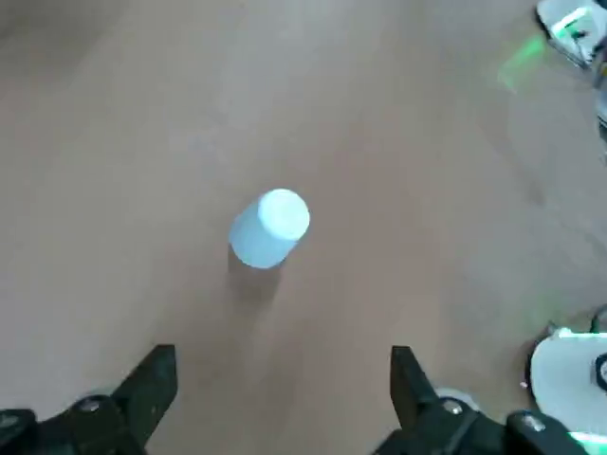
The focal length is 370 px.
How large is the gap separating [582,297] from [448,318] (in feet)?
1.167

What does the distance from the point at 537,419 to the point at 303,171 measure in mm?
447

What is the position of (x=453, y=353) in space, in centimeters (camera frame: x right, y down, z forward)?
(20.8, 16.9, 51.3)

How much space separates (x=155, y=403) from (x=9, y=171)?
35.6 cm

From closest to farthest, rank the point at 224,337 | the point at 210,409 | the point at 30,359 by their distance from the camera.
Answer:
the point at 30,359 < the point at 210,409 < the point at 224,337

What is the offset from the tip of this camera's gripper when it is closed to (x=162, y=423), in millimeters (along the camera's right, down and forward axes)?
(-124, 127, 183)

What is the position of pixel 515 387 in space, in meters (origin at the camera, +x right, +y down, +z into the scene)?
(0.311, 0.229, 0.540)

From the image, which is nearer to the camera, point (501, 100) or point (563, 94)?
point (501, 100)

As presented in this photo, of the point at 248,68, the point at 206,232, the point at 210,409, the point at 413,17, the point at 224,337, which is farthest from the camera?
the point at 413,17

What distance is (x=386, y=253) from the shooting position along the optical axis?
523mm

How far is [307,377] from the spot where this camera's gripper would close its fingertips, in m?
0.281

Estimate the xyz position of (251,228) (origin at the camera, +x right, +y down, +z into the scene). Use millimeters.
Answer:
(-56, -4, 388)

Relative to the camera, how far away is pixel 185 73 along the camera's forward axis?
48.5cm

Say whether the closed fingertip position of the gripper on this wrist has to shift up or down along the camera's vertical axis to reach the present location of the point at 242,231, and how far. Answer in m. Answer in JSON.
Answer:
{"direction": "up", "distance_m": 0.052}

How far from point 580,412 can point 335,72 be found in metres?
0.618

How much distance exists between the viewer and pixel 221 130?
1.568ft

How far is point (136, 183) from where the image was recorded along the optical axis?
0.407 metres

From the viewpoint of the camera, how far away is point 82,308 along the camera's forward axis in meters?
0.344

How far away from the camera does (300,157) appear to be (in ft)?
1.698

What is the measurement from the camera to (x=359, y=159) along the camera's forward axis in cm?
56.5

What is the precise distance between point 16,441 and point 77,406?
0.013 meters

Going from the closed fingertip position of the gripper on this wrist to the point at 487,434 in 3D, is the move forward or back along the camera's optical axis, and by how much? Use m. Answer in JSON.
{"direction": "back", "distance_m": 0.063}

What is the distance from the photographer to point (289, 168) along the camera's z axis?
19.83 inches

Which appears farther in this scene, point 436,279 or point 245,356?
point 436,279

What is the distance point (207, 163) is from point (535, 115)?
2.629 ft

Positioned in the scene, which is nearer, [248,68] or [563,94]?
[248,68]

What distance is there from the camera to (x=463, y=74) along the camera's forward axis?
2.575 ft
